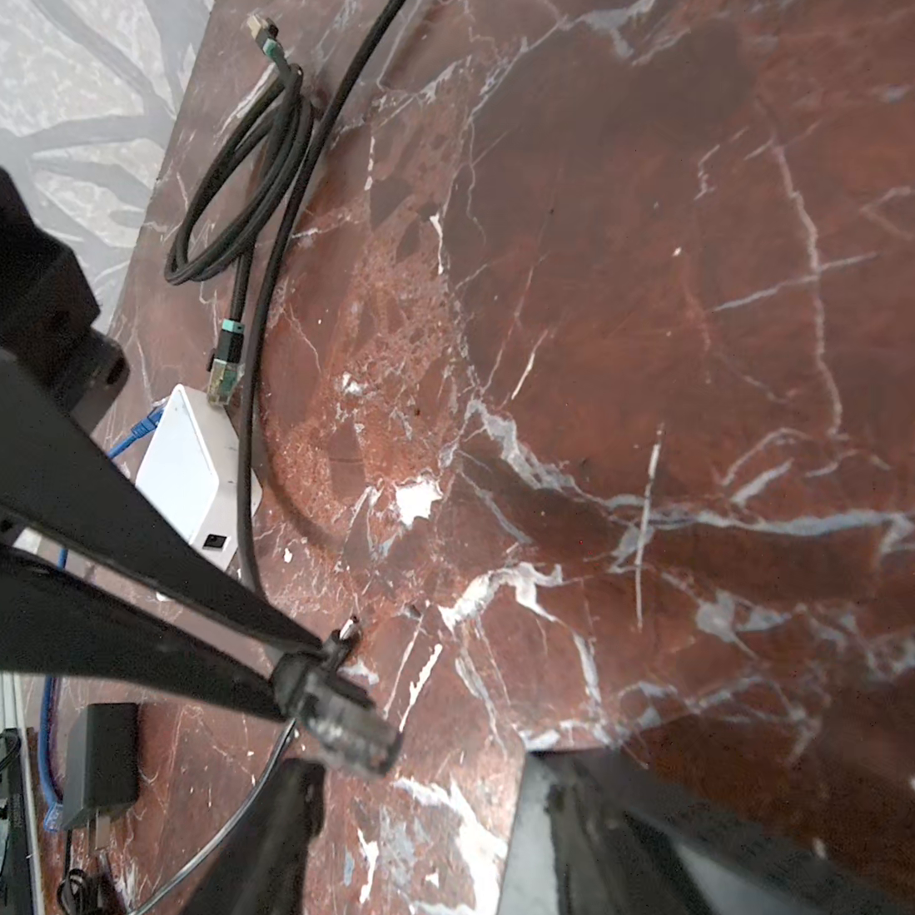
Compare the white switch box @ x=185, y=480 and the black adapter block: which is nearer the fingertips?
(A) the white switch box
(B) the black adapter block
(A)
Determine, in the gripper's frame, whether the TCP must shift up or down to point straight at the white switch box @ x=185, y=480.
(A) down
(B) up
(A)
